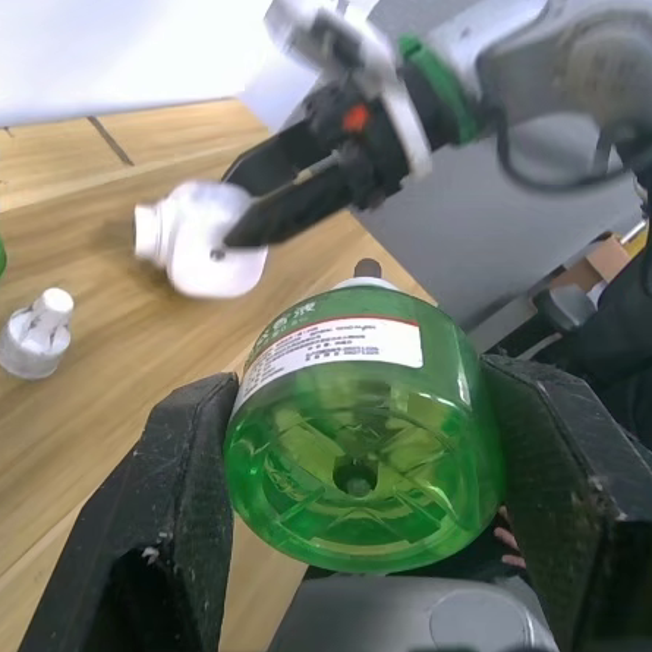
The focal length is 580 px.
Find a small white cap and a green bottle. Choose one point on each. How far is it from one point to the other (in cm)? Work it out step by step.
Small white cap: at (30, 347), depth ~ 24.3 cm
Green bottle: at (365, 466), depth ~ 8.7 cm
Offset across the image ~ 12.8 cm
Depth offset = 24.3 - 8.7 = 15.6 cm
Distance = sqrt(offset across the image**2 + depth offset**2) = sqrt(12.8**2 + 15.6**2) = 20.2 cm
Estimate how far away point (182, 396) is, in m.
0.09
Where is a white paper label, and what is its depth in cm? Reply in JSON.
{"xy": [384, 340], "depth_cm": 8.8}
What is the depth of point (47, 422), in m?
0.25
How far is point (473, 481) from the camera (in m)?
0.09
